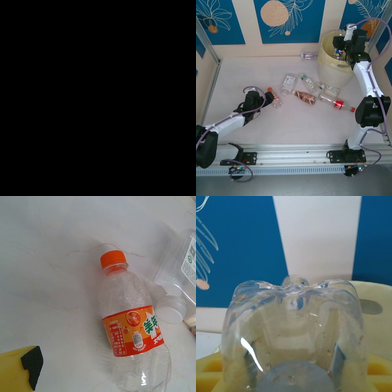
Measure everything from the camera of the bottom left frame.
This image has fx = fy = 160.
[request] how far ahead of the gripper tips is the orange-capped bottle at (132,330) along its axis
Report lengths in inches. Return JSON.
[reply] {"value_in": 2.0}
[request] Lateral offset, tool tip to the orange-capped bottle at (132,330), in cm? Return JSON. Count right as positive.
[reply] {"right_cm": 1.1}
